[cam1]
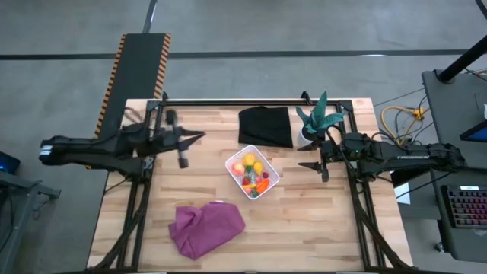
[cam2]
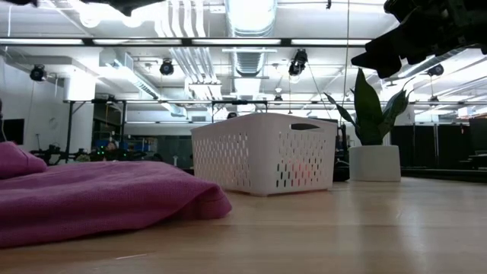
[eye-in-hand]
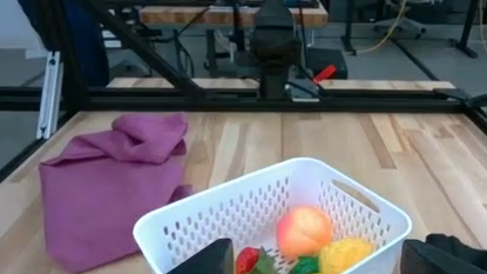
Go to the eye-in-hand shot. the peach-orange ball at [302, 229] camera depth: 36.7 cm.
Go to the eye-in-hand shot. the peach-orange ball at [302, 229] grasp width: 5.5 cm.
